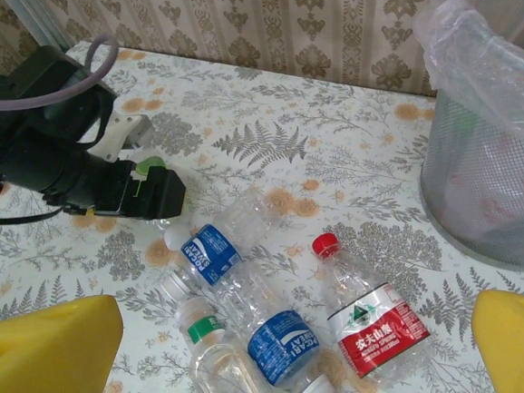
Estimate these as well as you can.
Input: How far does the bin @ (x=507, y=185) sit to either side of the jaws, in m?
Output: 0.19 metres right
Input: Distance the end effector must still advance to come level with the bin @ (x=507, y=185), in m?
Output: around 0.21 metres
